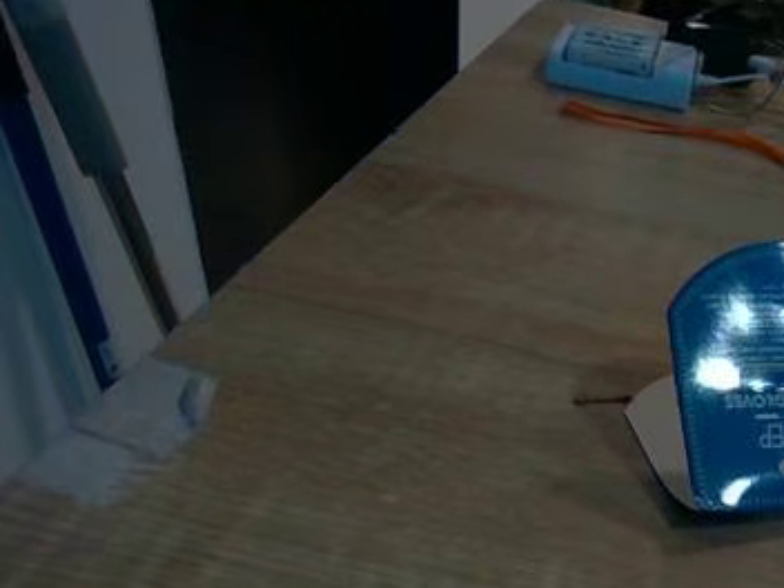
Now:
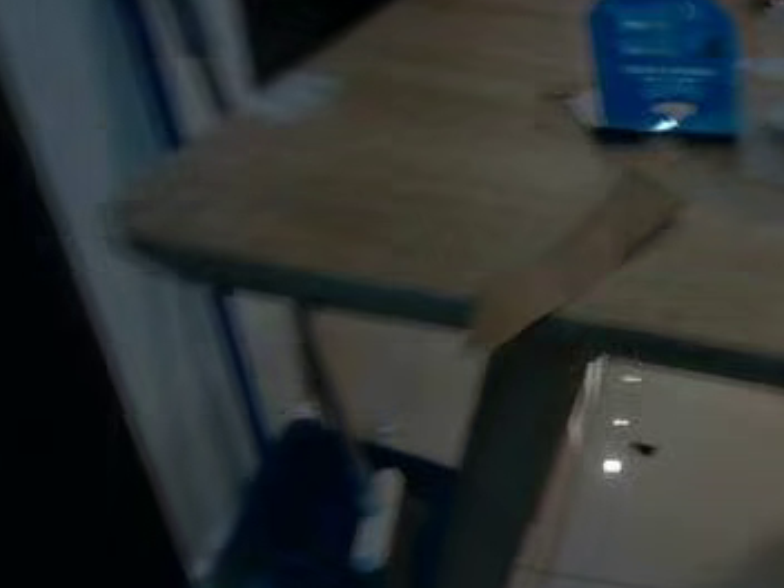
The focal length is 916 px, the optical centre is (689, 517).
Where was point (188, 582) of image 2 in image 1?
out of view
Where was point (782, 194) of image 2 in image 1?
out of view
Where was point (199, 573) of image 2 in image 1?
out of view
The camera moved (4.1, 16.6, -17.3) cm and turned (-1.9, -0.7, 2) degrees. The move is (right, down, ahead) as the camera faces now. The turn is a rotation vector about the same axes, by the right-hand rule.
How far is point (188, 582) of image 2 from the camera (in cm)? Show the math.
Same point in image 1: out of view, so can't triangulate
Depth by eye ≈ 93.5 cm
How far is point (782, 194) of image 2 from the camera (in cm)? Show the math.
Same point in image 1: out of view, so can't triangulate
Depth by eye ≈ 40.5 cm
